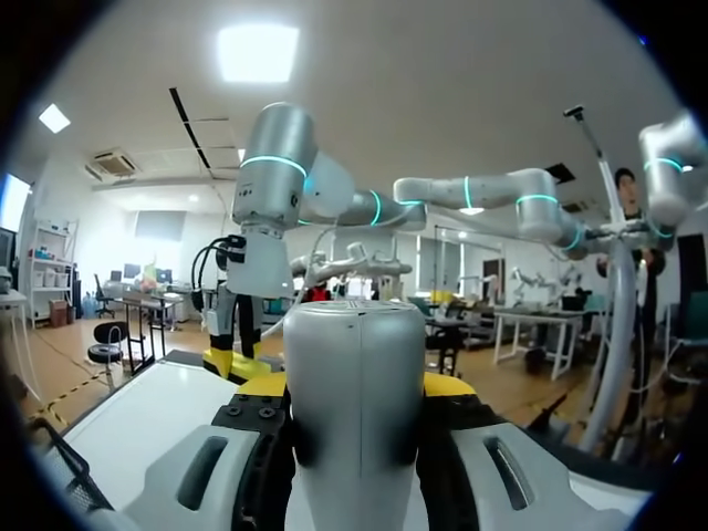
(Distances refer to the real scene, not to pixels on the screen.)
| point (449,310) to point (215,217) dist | 4.5 metres |
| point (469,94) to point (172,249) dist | 5.4 metres |
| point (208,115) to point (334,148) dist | 1.6 metres |
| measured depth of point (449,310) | 2.7 metres |
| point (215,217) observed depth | 4.0 metres |
